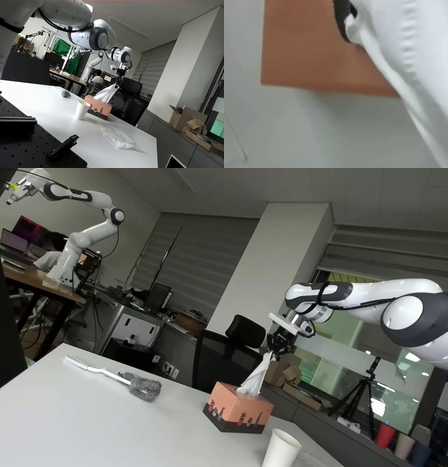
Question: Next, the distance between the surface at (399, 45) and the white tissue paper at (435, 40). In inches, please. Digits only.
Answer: 0.6

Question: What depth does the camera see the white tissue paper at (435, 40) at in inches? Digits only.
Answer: 6.1

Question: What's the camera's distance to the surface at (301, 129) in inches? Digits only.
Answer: 17.9

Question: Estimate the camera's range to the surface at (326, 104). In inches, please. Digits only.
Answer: 17.5

